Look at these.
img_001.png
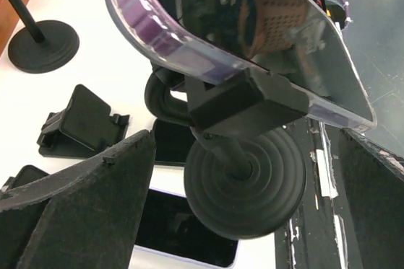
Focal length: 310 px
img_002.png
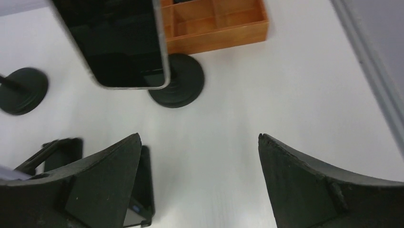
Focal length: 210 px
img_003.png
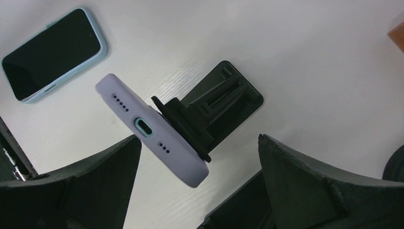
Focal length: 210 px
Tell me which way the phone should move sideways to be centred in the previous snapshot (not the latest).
Right.

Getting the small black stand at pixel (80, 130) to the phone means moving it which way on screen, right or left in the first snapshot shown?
Right.

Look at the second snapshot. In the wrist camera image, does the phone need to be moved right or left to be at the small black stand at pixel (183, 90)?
Right.

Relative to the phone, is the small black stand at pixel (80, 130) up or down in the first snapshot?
Up.

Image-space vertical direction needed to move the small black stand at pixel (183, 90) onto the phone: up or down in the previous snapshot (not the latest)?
Up.

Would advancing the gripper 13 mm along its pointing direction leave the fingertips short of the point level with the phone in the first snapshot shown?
Yes.

